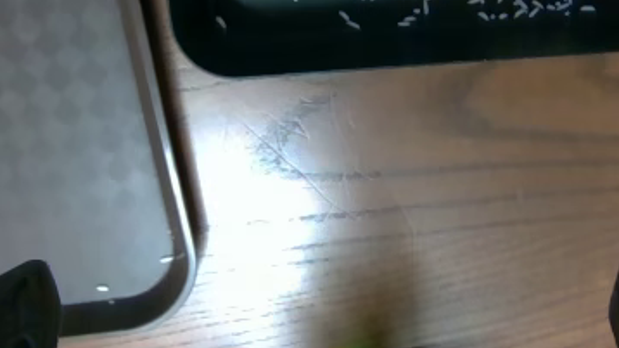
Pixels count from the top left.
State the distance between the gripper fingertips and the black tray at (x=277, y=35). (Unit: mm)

191 millimetres.

